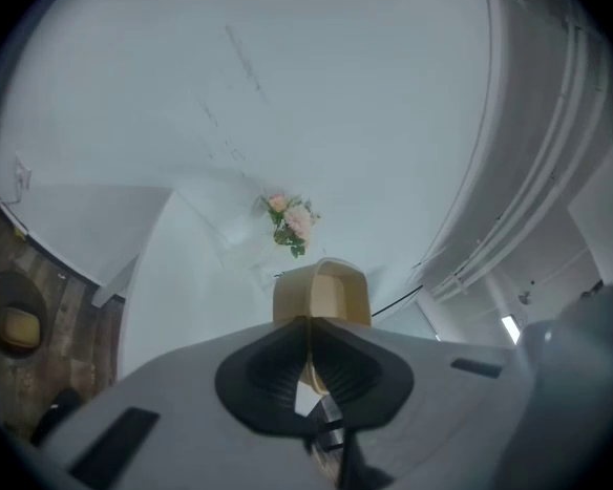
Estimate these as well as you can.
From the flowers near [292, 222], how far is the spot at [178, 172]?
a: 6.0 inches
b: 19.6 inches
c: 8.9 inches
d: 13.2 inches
d

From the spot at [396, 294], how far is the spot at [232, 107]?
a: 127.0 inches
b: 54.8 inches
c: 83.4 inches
a

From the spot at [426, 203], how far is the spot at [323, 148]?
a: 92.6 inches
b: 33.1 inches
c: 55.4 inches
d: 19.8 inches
b

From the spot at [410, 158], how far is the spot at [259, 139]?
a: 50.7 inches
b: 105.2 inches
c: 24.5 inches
c

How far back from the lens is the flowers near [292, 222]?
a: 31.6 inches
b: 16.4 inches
b

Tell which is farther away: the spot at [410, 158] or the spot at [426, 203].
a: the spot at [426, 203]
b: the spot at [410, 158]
a

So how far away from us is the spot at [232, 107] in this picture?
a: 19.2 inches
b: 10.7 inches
b

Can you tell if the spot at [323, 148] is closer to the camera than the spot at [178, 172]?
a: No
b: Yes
a

